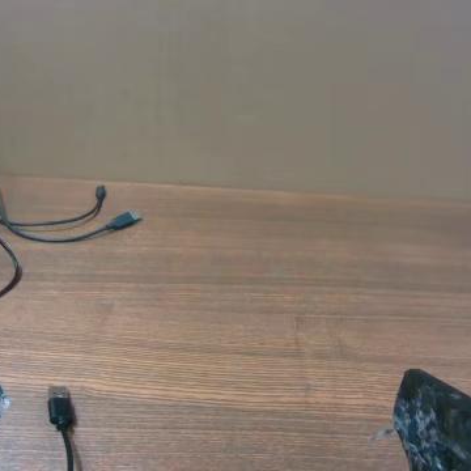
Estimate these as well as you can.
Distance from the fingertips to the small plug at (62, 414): 22 cm.
